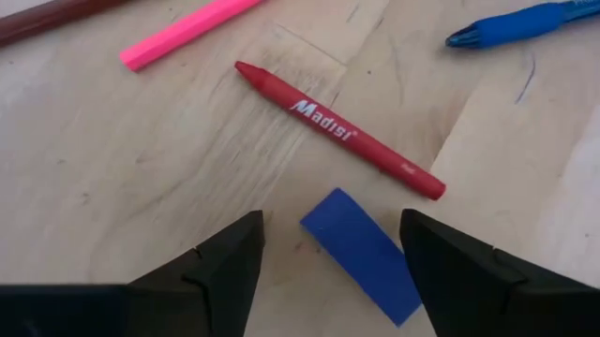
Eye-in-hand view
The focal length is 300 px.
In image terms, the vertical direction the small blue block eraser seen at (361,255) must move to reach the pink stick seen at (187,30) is up.
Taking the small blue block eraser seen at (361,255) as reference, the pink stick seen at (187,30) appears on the left side in the photo.
